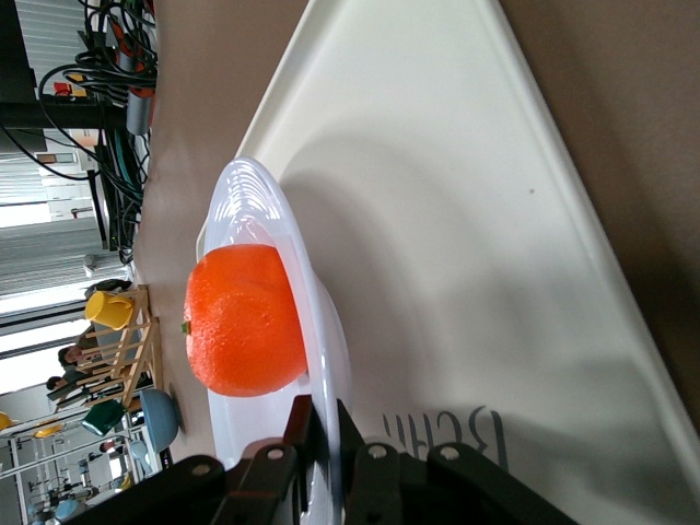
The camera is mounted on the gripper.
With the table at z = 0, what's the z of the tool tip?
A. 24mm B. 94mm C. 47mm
C
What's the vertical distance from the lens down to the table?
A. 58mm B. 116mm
B
